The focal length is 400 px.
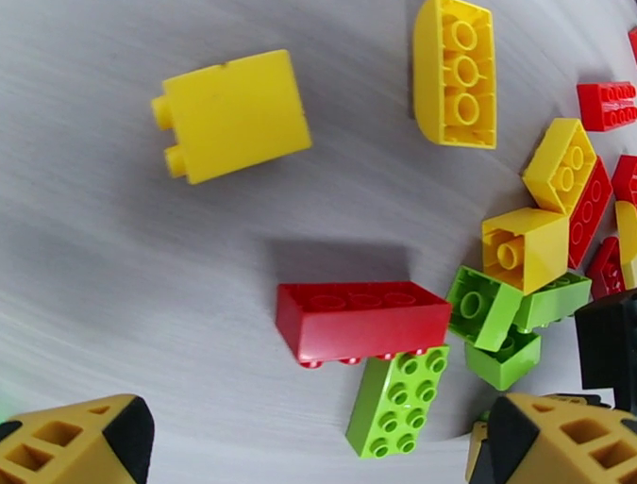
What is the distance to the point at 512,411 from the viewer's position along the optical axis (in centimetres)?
8.2

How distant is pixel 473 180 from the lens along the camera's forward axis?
185mm

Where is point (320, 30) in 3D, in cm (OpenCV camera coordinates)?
(0.1, -8.5, 14.3)

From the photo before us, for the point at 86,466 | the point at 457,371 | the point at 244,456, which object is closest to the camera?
the point at 86,466

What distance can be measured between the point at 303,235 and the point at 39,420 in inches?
4.63

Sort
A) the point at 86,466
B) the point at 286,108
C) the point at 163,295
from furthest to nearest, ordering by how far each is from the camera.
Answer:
the point at 163,295 → the point at 286,108 → the point at 86,466

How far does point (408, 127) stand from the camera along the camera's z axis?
0.17 meters

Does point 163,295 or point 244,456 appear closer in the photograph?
point 163,295

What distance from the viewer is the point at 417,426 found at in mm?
175

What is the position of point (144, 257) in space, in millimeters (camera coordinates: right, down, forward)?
(-64, 6, 136)

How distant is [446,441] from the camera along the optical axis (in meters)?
0.22

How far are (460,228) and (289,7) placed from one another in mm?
128

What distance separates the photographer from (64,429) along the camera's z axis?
0.226 feet

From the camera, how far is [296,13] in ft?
0.45

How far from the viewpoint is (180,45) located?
0.13 metres

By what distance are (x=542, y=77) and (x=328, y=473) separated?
258 millimetres

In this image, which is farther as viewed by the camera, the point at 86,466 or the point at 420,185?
the point at 420,185

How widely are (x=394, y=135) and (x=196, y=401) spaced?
142 millimetres

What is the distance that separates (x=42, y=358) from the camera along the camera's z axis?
0.13 metres

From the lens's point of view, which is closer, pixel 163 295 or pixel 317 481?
pixel 163 295

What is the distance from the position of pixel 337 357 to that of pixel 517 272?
0.10 meters

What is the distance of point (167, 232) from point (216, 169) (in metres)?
0.04

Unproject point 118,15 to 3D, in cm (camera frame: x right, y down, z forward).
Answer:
(-7.4, -8.4, 11.4)
